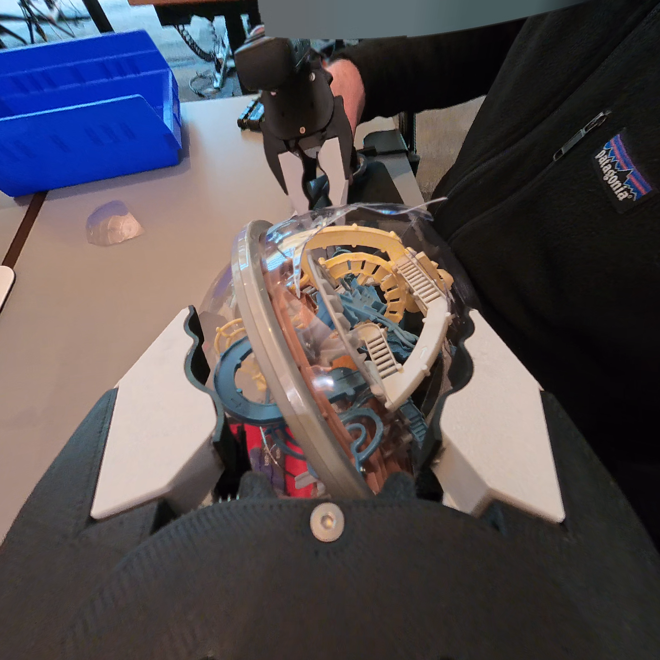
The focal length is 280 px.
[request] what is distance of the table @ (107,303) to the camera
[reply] 34.9 cm
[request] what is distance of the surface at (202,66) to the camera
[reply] 216.9 cm
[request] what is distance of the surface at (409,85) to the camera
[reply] 34.4 cm
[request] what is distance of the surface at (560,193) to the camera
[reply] 20.3 cm
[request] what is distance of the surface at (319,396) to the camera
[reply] 9.3 cm
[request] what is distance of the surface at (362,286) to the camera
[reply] 17.2 cm
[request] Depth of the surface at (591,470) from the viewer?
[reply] 6.1 cm
